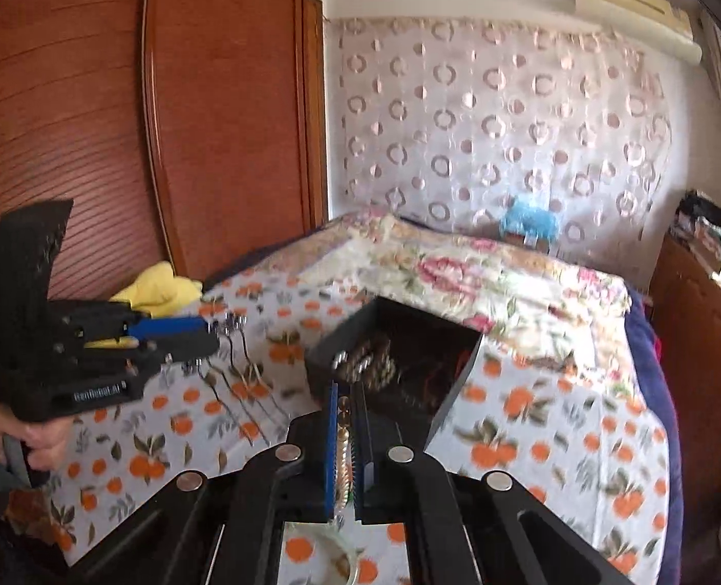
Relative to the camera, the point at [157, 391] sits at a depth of 29.1 centimetres.
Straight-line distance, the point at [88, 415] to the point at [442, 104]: 216.3 centimetres.
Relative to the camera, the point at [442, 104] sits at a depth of 171.1 centimetres.
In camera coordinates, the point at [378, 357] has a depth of 32.6 centimetres.
